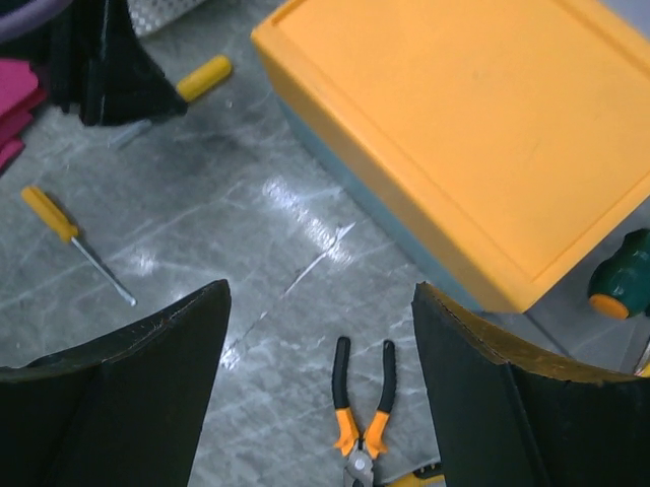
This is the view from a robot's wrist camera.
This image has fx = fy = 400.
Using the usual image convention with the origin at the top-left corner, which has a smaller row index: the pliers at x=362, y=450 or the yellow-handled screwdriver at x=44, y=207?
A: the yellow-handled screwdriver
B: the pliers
A
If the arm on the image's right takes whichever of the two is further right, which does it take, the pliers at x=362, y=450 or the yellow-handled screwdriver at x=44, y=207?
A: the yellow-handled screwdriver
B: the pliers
B
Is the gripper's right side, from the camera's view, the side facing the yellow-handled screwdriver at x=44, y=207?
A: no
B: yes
A
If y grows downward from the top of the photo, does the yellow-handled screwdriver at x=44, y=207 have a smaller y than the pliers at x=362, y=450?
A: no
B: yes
B
